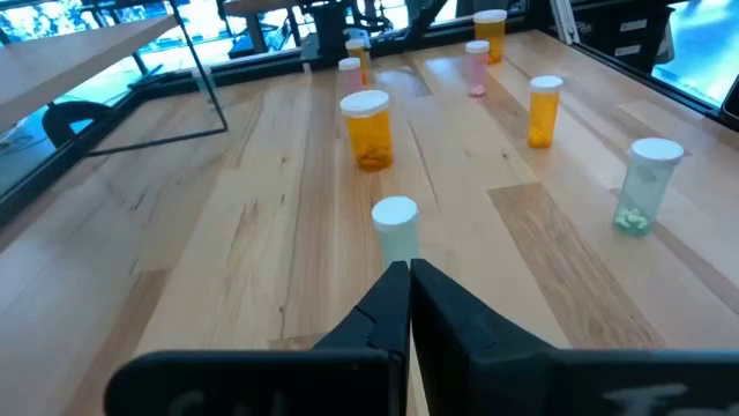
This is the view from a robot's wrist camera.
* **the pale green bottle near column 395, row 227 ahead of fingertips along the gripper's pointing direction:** 0.098m.
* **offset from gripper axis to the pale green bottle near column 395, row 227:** Right 0.002m and down 0.025m.
